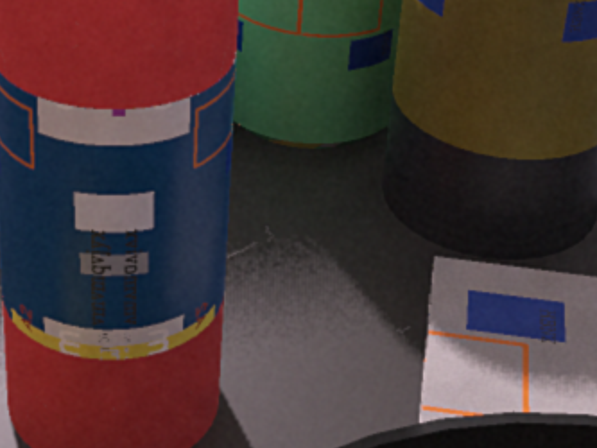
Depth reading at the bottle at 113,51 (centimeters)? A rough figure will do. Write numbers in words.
thirty-three centimetres
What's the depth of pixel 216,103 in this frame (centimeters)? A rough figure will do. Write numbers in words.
thirty-six centimetres
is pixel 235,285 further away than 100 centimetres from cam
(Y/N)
N
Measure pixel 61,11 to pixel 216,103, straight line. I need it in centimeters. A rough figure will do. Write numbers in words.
five centimetres
